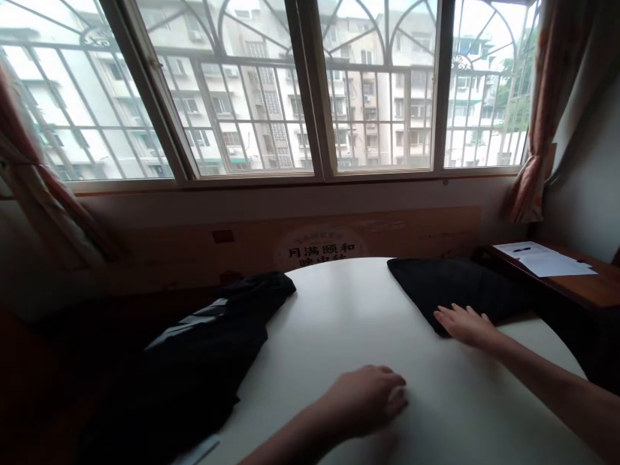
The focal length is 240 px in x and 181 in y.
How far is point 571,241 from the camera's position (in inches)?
44.06

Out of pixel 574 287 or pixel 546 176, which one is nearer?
pixel 574 287

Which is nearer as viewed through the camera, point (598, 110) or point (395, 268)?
point (395, 268)

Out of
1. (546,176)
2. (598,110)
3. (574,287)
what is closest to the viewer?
(574,287)

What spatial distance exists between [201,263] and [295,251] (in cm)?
53.8

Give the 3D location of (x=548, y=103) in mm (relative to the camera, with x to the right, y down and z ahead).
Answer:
(1350, -1001, 1026)

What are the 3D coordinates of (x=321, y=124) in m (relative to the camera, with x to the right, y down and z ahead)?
(0.061, -0.782, 1.315)

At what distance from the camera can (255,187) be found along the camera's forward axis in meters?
1.52

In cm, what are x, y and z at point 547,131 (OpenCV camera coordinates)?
(142.1, -82.3, 109.3)

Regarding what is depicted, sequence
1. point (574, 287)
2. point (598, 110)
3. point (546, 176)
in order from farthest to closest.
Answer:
point (546, 176), point (598, 110), point (574, 287)

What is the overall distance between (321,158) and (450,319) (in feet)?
4.16

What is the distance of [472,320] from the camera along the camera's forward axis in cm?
40.4

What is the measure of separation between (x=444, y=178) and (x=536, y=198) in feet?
2.17

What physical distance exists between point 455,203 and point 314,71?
1.29m

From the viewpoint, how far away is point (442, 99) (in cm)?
117.6

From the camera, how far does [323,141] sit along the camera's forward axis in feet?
4.43

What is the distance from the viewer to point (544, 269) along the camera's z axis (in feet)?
3.10

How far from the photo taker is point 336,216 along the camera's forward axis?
1532 millimetres

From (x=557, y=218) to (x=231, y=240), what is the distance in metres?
2.12

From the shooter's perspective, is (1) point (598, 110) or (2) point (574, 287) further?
(1) point (598, 110)

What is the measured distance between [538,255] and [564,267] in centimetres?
18.5

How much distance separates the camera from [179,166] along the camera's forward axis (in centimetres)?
146.1

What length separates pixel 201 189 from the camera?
1.52 m
